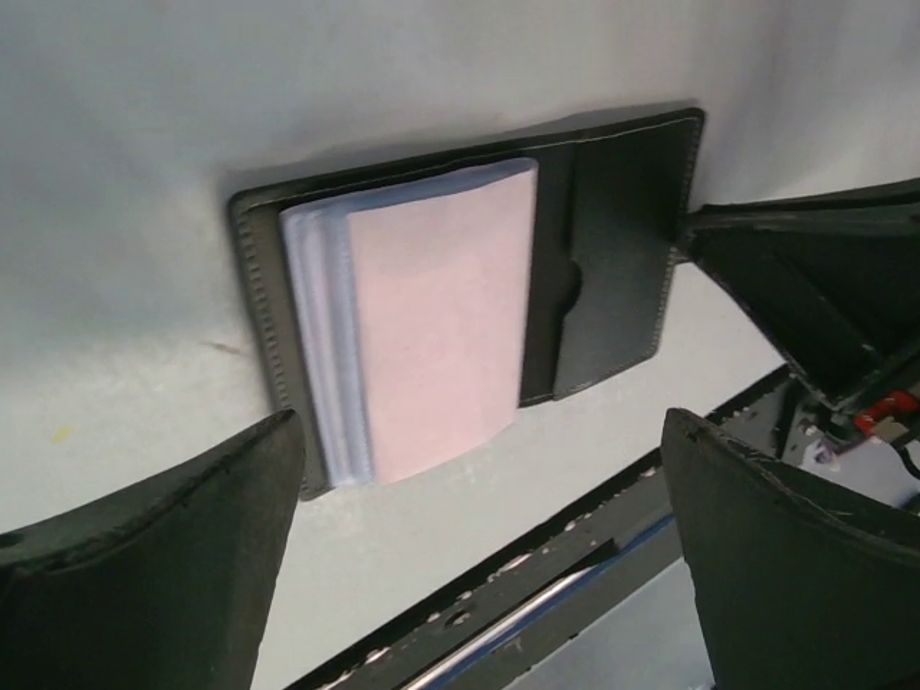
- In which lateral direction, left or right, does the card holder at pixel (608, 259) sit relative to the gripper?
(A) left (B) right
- B
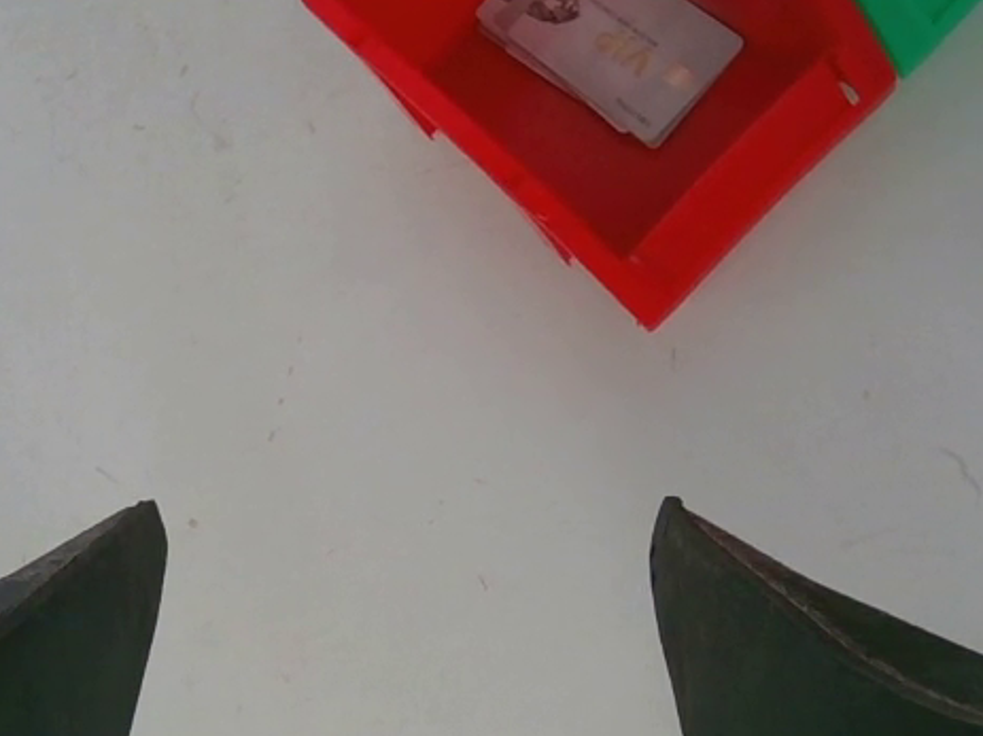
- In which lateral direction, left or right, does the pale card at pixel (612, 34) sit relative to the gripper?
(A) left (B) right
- B
